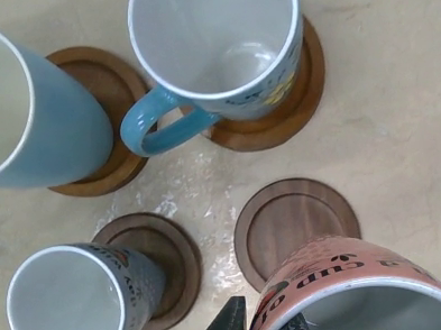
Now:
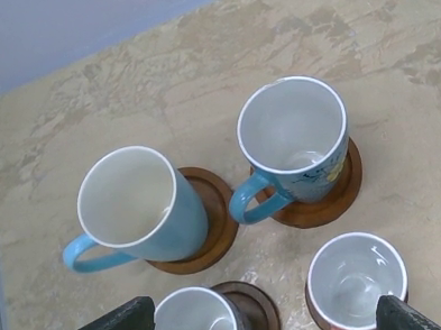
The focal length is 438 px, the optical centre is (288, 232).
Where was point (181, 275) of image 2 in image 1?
[78, 197]
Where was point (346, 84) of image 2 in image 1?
out of view
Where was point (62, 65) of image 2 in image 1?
out of view
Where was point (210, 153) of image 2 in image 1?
[119, 26]
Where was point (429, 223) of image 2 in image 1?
[401, 163]
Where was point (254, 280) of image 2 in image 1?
[172, 212]
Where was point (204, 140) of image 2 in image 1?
[112, 6]
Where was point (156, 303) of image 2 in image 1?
[48, 230]
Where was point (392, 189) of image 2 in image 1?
[361, 109]
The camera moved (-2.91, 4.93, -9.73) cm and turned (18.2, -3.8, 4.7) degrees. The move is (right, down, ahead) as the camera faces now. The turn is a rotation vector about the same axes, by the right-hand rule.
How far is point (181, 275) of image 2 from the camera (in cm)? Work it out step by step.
In image 1: (78, 197)
Lens distortion: small
Corrected for the turn = (78, 197) rotated by (-18.2, 3.8, -4.7) degrees = (111, 354)
Shift in y = 354 - 275 = 79 px
Pixels from centre = 354 - 232 = 122 px
Depth = (focal length × move down - pixels from centre × move ahead) / shift = (438 × 4.93 - 122 × (-9.73)) / 79 = (2159.34 - (-1187.06)) / 79 = 3346.4 / 79 = 42.4 cm
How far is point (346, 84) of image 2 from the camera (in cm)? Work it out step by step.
In image 1: out of view, so can't triangulate
Estimated depth ≈ 45.4 cm
